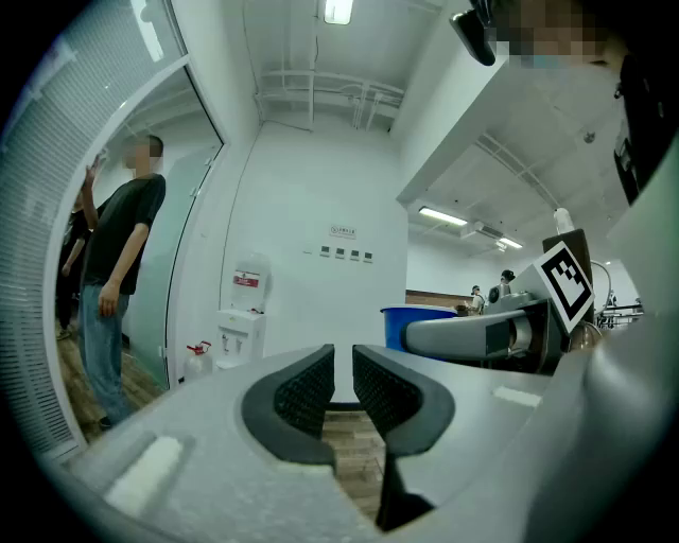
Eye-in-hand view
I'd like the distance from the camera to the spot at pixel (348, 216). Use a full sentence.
The spot at pixel (348, 216) sits 145 centimetres from the camera.
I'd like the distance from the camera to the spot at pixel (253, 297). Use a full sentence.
The spot at pixel (253, 297) sits 105 centimetres from the camera.
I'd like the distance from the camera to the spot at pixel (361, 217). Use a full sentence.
The spot at pixel (361, 217) sits 146 centimetres from the camera.
